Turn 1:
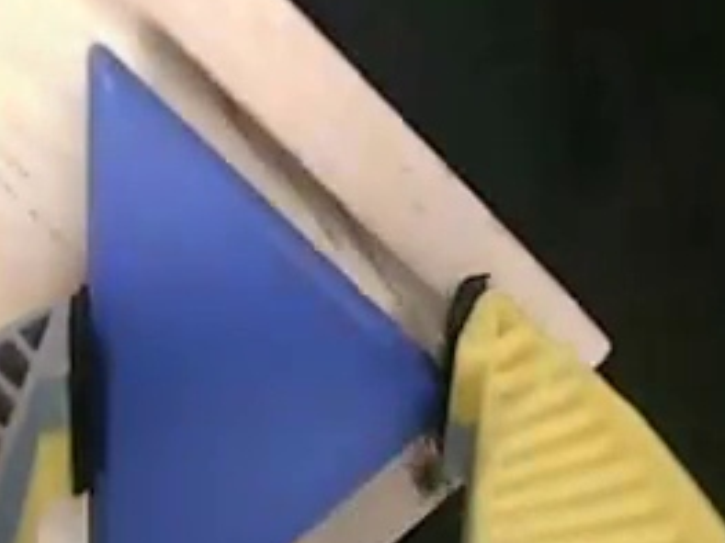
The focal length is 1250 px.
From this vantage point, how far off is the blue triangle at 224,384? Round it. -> ~12 cm
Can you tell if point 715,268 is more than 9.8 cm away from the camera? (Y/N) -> Y
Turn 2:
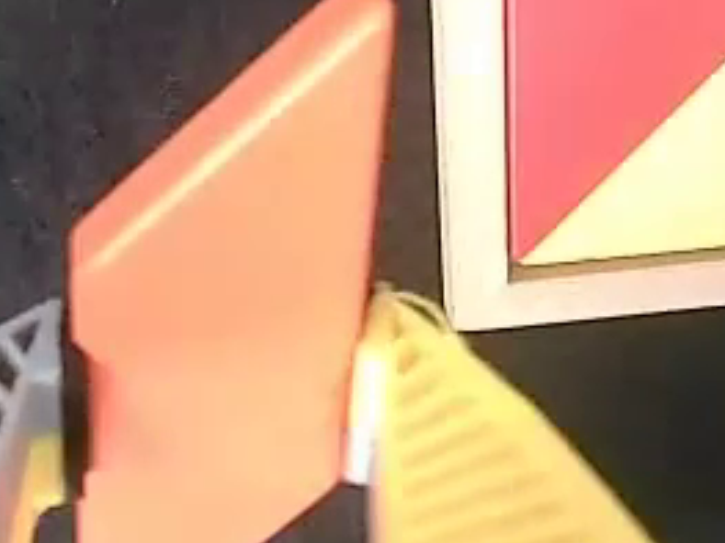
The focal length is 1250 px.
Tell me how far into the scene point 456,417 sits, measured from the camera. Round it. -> ~12 cm
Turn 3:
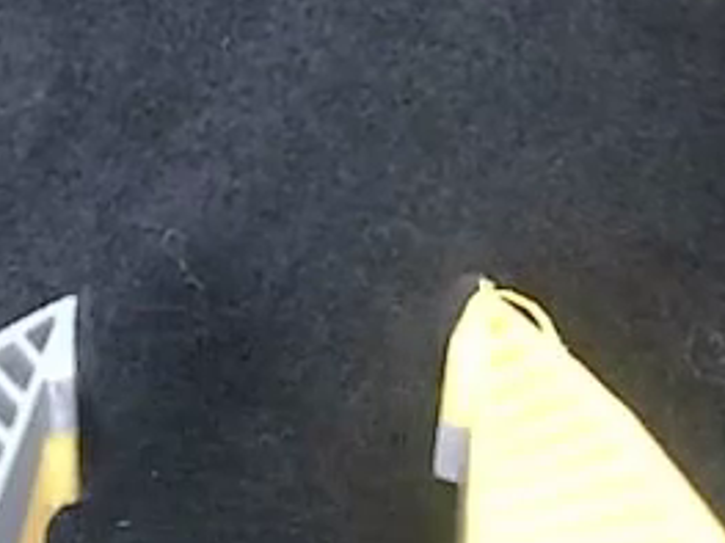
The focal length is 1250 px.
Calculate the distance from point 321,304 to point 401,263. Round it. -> ~1 cm
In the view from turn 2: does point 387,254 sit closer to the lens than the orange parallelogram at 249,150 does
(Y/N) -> N
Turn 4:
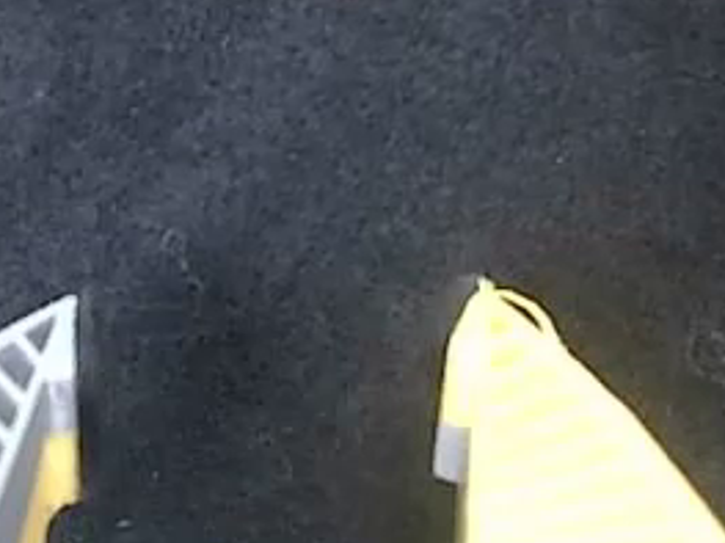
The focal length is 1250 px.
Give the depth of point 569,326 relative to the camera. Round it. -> ~15 cm
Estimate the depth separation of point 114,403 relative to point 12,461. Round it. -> ~4 cm
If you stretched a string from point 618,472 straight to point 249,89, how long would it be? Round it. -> ~6 cm
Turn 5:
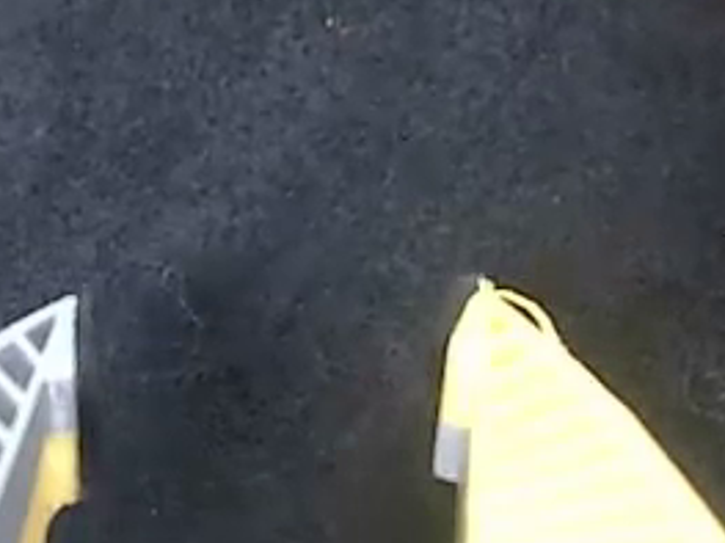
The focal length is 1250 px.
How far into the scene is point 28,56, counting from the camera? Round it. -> ~14 cm
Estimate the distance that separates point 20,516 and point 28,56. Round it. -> ~6 cm
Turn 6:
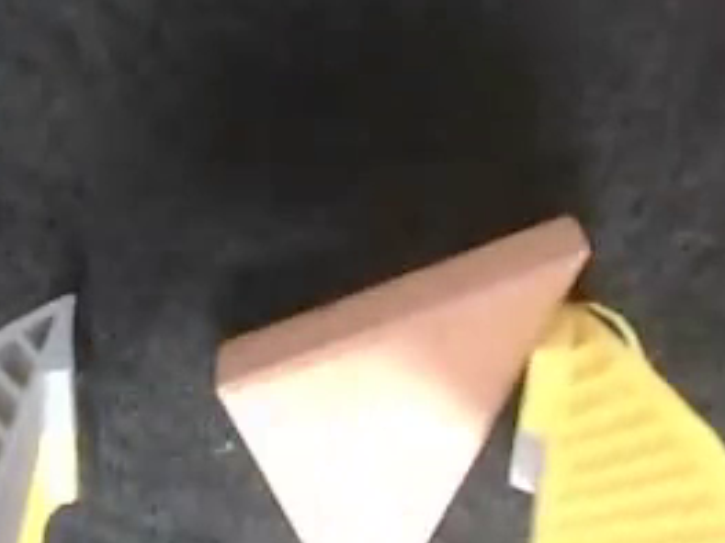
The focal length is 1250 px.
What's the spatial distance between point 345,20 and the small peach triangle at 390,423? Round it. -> ~4 cm
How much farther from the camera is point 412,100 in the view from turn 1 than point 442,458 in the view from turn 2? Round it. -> 2 cm
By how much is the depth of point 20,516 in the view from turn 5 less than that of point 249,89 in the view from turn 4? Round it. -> 4 cm
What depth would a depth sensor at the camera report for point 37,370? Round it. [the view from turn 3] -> ~11 cm
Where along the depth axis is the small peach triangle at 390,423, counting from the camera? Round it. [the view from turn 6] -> ~12 cm
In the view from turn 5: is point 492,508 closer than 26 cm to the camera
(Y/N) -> Y
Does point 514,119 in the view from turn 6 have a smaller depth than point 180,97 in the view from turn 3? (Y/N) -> Y
